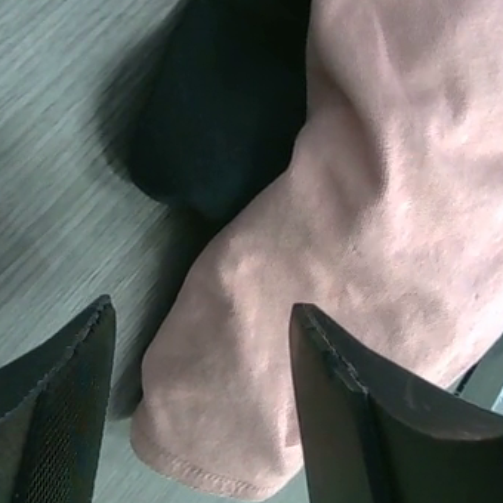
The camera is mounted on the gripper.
**My fingers vs the pink cloth at pixel column 499, row 18: how far apart, left to right? In m, please. Round it.**
Right by 0.08 meters

**The pink cloth at pixel column 499, row 18 — depth? In m, please. Round it.**
Approximately 0.16 meters

